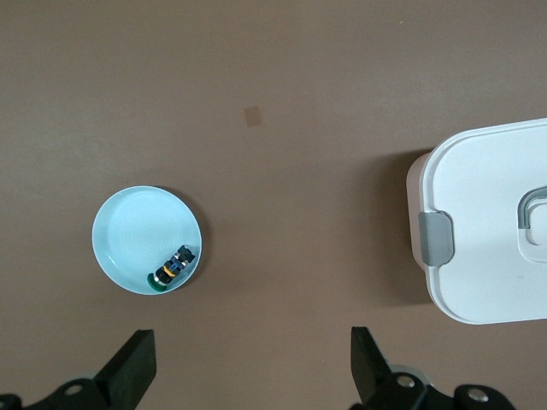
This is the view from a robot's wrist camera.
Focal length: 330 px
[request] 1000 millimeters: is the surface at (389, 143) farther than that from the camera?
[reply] no
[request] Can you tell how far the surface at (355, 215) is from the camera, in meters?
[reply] I'd estimate 0.540 meters.
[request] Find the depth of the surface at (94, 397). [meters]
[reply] Close to 0.099 meters.
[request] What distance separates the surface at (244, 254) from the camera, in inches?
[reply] Its depth is about 22.0 inches.
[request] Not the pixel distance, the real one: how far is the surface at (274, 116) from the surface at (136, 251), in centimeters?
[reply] Straight line: 32.6 centimeters.
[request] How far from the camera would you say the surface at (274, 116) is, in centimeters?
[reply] Around 52.5 centimeters.
